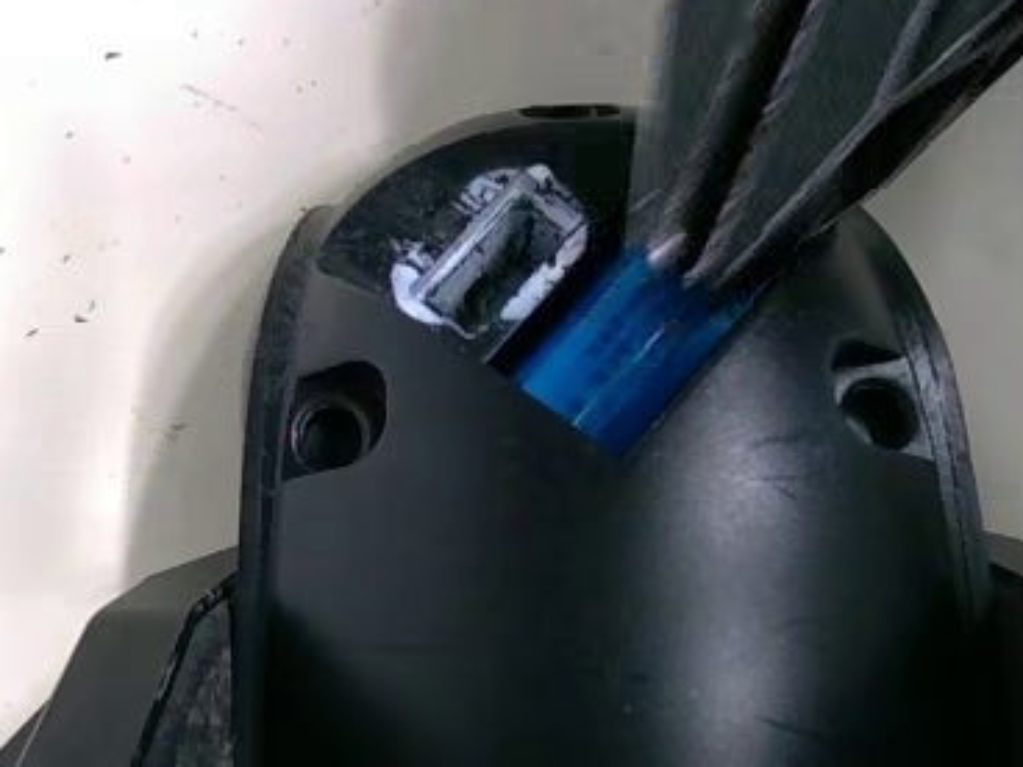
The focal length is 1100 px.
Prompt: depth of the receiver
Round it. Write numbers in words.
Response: nine centimetres

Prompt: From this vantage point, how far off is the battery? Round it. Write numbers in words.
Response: eight centimetres

